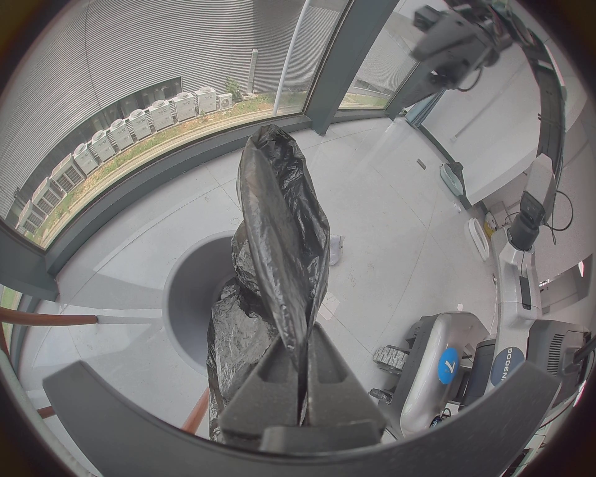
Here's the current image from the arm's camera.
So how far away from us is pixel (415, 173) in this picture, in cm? It's roughly 107.9 cm from the lens.
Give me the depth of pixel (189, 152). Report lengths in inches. Maybe 18.7 in.
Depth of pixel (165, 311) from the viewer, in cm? Pixel (165, 311) sits about 16.6 cm away.
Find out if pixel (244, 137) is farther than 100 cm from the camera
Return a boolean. False
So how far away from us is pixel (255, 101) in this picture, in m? Roughly 0.526 m from the viewpoint.
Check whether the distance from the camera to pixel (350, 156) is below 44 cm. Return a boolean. False
